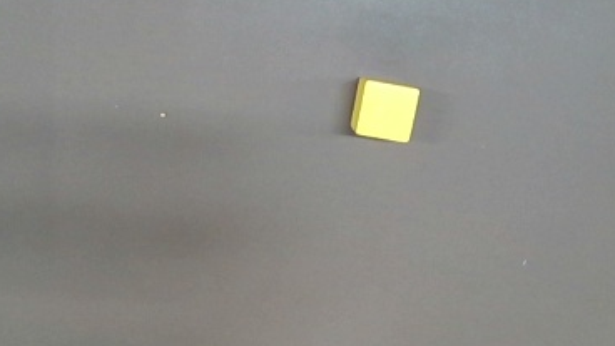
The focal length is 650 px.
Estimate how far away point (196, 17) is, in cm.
61.0
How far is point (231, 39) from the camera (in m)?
0.614
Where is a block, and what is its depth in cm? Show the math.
Position in the image: (385, 112)
Endpoints: (351, 105), (415, 116)
Apparent span = sqrt((415 - 351)**2 + (116 - 105)**2) = 65 px
Actual span ~ 5.9 cm
Depth = focal length * actual span / apparent span = 650 * 5.9 / 65 = 59.0 cm
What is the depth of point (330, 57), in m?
0.617
